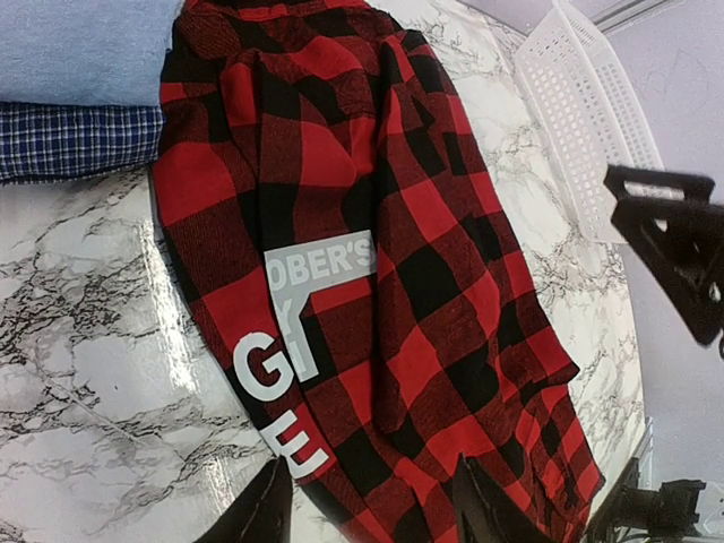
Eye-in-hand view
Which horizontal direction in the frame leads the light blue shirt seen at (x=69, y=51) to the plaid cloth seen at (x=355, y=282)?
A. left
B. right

B

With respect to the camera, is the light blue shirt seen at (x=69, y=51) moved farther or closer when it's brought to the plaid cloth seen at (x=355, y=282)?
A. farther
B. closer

A

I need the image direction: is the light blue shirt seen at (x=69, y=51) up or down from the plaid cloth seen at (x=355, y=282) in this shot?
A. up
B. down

A

